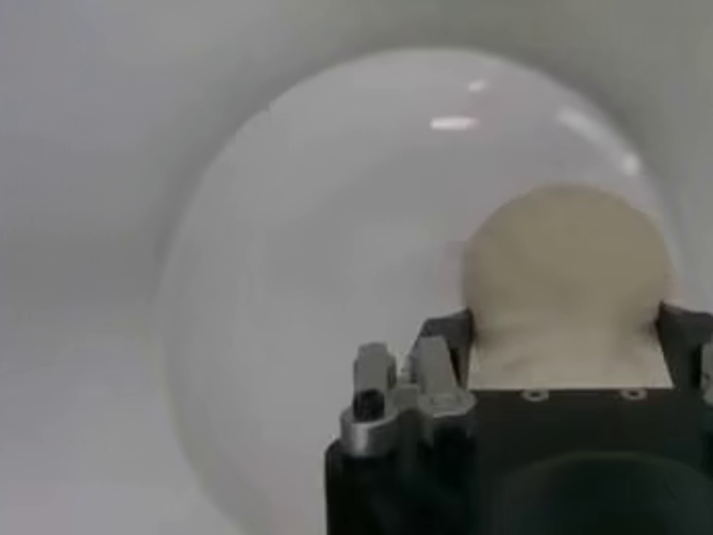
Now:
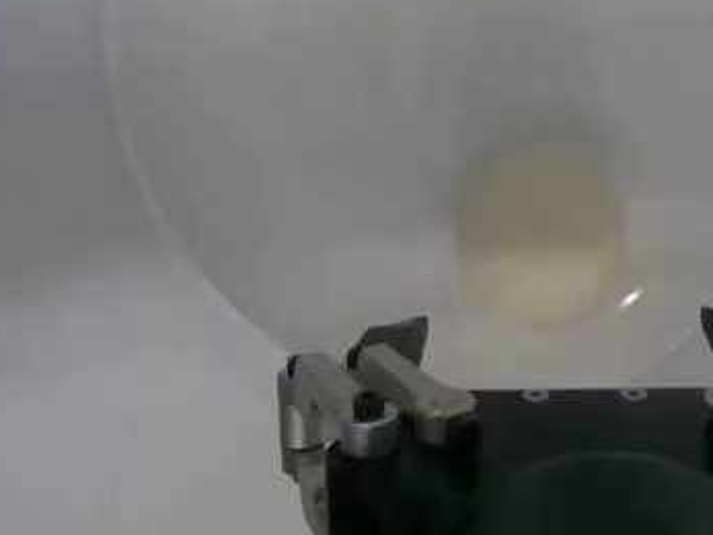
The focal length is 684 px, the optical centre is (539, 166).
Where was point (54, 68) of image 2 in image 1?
[102, 289]
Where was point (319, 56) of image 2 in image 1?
[293, 292]
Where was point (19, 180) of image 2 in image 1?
[60, 368]
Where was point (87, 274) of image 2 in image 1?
[93, 442]
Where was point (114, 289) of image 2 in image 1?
[110, 455]
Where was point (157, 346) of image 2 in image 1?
[132, 503]
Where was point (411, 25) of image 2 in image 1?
[366, 272]
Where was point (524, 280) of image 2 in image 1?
hidden
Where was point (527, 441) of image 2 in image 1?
on the gripper
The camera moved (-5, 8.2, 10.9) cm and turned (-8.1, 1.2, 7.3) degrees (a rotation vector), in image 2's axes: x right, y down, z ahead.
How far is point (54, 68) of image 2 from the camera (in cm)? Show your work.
Match in image 1: (102, 289)
Lens distortion: small
Without the rotation = (102, 289) rotated by (8.1, -1.2, -7.3) degrees = (104, 247)
Shift in y = 247 − 68 = 179 px
Pixels from centre = 247 − 166 = 81 px
Depth = (focal length × move down − pixels from centre × move ahead) ÷ shift = (684 × 8.2 − 81 × 10.9) ÷ 179 = (5608.8 − 882.9) ÷ 179 = 4725.9 ÷ 179 = 26.4 cm
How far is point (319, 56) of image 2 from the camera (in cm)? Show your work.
Match in image 1: (293, 292)
Lens distortion: small
Without the rotation = (293, 292) rotated by (8.1, -1.2, -7.3) degrees = (293, 225)
Shift in y = 225 − 56 = 169 px
Pixels from centre = 225 − 166 = 59 px
Depth = (focal length × move down − pixels from centre × move ahead) ÷ shift = (684 × 8.2 − 59 × 10.9) ÷ 169 = (5608.8 − 643.1) ÷ 169 = 4965.7 ÷ 169 = 29.4 cm
